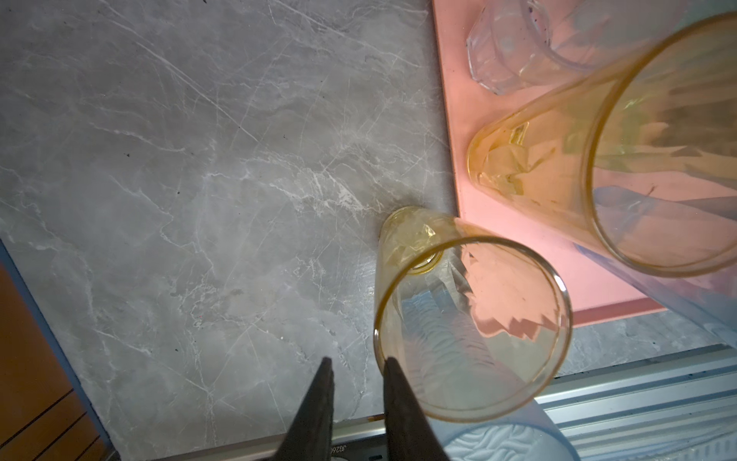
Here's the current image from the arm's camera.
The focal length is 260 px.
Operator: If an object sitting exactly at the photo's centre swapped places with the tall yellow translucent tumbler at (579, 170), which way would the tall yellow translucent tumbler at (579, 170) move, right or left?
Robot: left
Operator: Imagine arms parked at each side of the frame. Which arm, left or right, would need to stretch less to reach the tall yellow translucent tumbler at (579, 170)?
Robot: right
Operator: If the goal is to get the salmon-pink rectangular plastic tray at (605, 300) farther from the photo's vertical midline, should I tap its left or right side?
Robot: left
